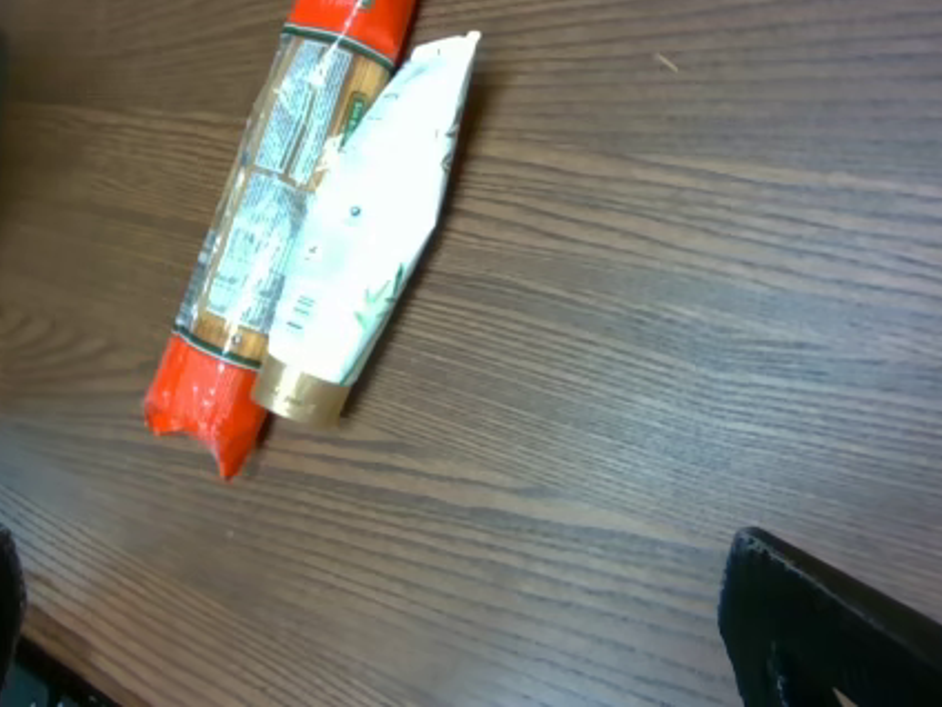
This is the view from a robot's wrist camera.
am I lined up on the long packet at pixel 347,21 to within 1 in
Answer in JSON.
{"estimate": false}
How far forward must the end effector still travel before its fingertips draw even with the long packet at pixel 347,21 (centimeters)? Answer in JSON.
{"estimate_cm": 34.2}
